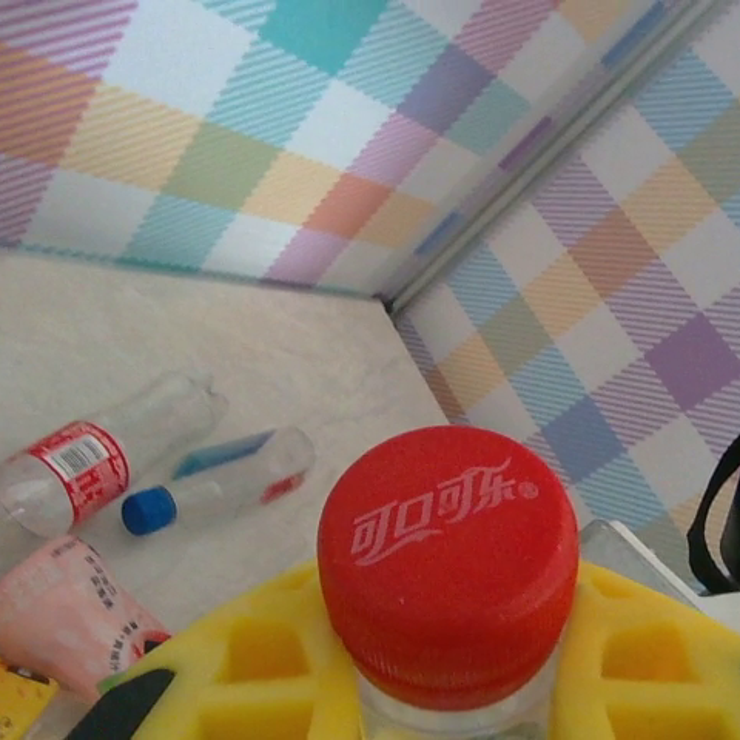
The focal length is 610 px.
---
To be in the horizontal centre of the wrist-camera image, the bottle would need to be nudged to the right.
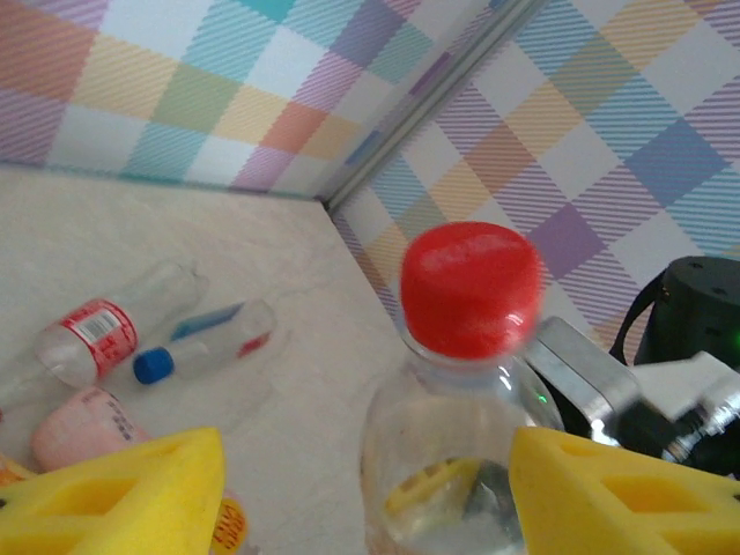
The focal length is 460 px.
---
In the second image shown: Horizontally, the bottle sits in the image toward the left.
